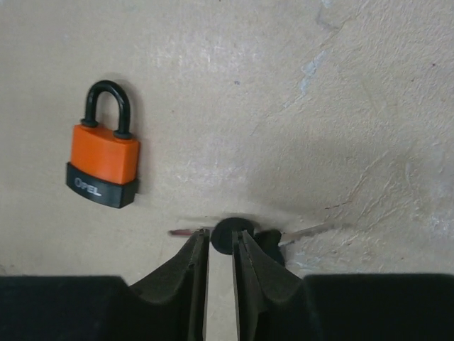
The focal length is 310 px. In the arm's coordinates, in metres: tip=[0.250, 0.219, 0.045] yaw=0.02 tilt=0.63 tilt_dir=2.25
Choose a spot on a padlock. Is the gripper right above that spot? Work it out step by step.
Padlock: pixel (101, 179)
Spot straight below the gripper: (245, 203)
Error right in the image: about -0.084 m
Error up in the image: about 0.010 m
Image right, in the arm's axes = (cos(yaw), sin(yaw)) = (cos(0.02), sin(0.02)) = (1.000, 0.020)
Image up, in the arm's axes = (-sin(yaw), cos(yaw)) = (-0.020, 1.000)
Move = error right * image right + error up * image up = -0.084 * (1.000, 0.020) + 0.010 * (-0.020, 1.000) = (-0.084, 0.008) m
New position = tip + move = (0.250, 0.219) + (-0.084, 0.008) = (0.166, 0.227) m
Distance to move = sqrt((-0.084)^2 + 0.008^2) = 0.084 m
Lined up (within 0.02 m)? 0.084 >= 0.02, so no
